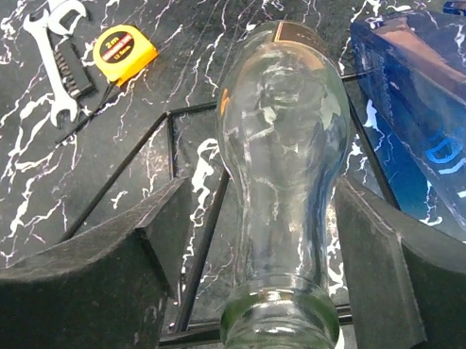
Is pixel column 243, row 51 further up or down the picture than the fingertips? up
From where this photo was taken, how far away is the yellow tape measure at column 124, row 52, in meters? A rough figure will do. 0.42
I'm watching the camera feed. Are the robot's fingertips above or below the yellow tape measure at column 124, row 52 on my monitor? below
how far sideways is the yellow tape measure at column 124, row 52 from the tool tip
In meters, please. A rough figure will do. 0.14 left
